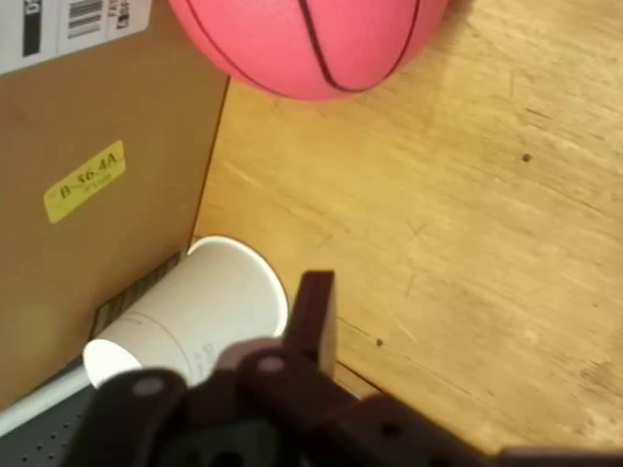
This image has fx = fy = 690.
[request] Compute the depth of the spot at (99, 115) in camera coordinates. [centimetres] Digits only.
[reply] 33.3
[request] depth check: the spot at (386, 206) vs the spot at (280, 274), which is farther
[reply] spot at (280, 274)
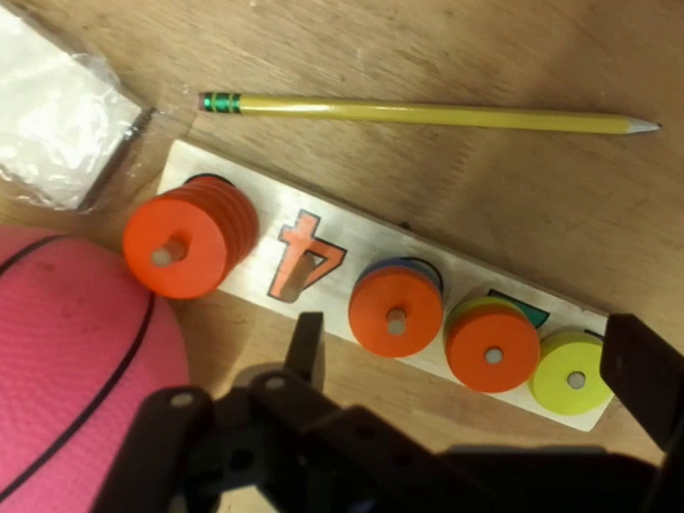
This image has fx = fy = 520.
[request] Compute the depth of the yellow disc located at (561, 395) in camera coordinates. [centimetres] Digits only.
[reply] 21.6
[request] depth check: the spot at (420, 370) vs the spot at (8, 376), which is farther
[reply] spot at (420, 370)
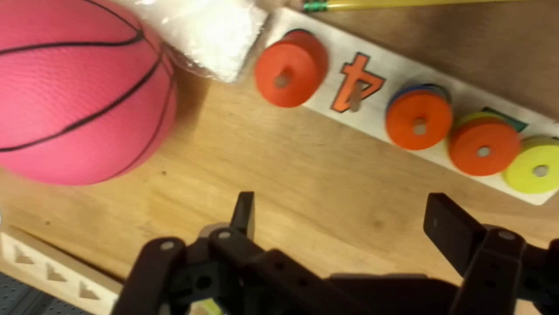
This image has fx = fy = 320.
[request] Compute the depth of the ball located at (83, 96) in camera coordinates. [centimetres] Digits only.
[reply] 16.1
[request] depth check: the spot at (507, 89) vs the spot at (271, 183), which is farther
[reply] spot at (271, 183)
